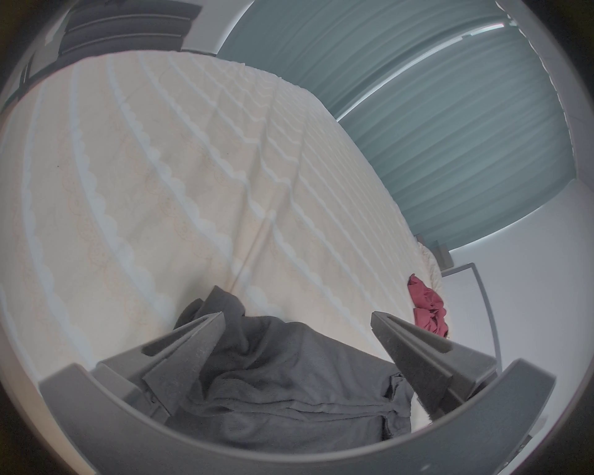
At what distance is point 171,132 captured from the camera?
0.156m

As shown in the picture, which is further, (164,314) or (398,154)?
(398,154)

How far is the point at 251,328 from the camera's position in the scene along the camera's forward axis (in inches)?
5.23

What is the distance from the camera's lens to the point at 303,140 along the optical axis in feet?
1.325

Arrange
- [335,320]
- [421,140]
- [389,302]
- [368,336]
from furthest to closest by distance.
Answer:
[421,140], [389,302], [368,336], [335,320]

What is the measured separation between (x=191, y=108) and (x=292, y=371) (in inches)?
15.49

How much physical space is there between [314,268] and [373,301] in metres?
0.193

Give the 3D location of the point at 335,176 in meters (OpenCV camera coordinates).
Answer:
(0.115, -0.178, 0.442)

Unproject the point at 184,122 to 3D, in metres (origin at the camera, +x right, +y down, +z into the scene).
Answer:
(-0.162, -0.167, 0.173)

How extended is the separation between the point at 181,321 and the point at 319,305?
0.171m

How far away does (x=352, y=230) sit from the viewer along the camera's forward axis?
37.9 cm

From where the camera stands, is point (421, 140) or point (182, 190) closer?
point (182, 190)

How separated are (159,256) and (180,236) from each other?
2.7 cm

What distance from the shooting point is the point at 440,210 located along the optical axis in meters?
1.257

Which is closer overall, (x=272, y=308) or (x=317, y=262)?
(x=272, y=308)

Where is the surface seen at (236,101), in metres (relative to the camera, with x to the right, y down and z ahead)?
(-0.131, -0.301, 0.276)

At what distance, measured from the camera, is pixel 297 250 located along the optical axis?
0.228 metres

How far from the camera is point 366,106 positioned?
3.390 ft

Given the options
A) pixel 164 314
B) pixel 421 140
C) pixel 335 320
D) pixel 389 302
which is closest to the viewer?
pixel 164 314

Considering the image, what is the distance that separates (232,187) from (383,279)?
0.426 m

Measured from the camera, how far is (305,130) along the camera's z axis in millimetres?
452

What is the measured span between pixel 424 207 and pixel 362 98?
116.7 cm

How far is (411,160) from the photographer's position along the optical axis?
114.0cm
